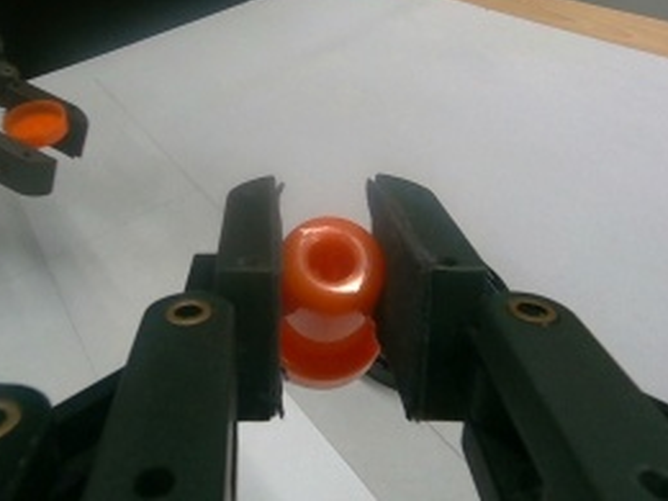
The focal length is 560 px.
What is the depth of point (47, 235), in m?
0.310
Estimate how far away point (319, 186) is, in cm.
30.8
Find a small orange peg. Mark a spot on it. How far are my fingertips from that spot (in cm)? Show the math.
Where the fingertips would meet: at (320, 235), depth ≈ 11.2 cm
Small orange peg: at (37, 122), depth ≈ 24.4 cm
Ahead = object depth - fingertip depth = 24.4 - 11.2 = 13.2 cm
Right of the fingertips ≈ -11.3 cm
Down from the fingertips ≈ -4.0 cm
Distance = sqrt(ahead^2 + right^2 + down^2) = sqrt(13.2^2 + (-11.3)^2 + (-4.0)^2) = 17.8 cm
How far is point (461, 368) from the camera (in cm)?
7.4
